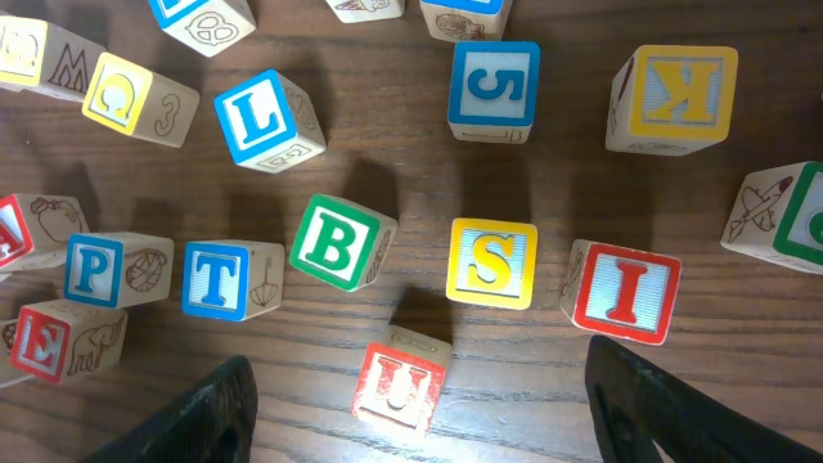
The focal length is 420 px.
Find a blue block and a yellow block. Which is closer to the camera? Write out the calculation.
Blue block: at (215, 269), depth ≈ 17.0 cm
Yellow block: at (493, 252), depth ≈ 14.8 cm
Compare the depths: 14.8 < 17.0
Answer: yellow block
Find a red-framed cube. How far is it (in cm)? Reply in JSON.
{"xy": [619, 293], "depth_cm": 13.9}
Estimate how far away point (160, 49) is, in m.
0.210
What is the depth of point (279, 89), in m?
0.164
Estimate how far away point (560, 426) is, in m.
0.171
